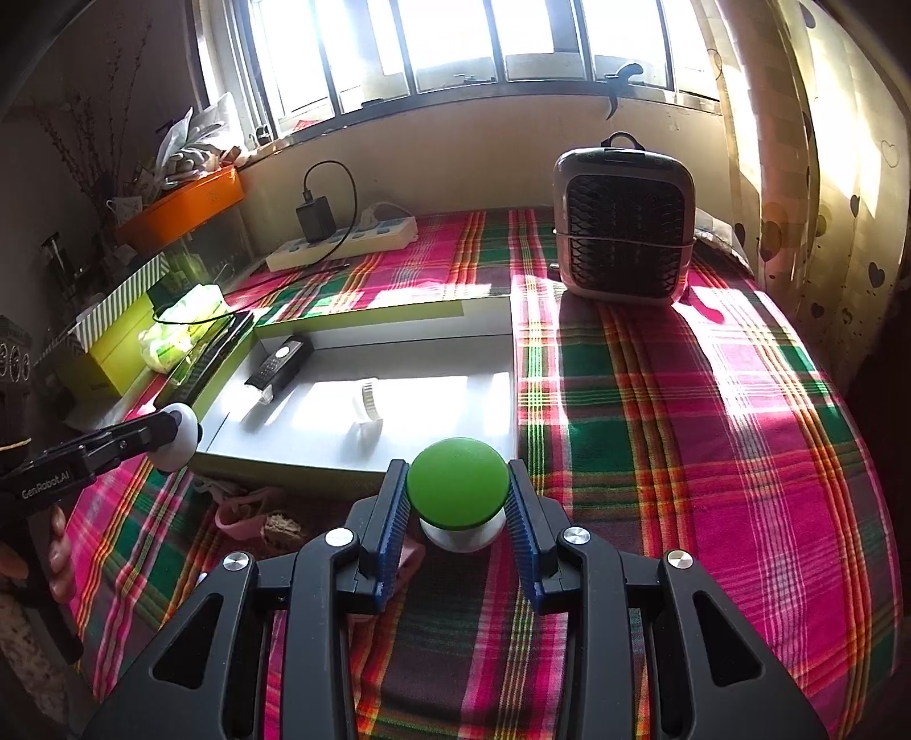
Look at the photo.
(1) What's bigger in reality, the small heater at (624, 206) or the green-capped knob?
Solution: The small heater
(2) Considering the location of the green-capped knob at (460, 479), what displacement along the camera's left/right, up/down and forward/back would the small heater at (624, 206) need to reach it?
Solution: Left 12.7 cm, down 16.2 cm, back 10.8 cm
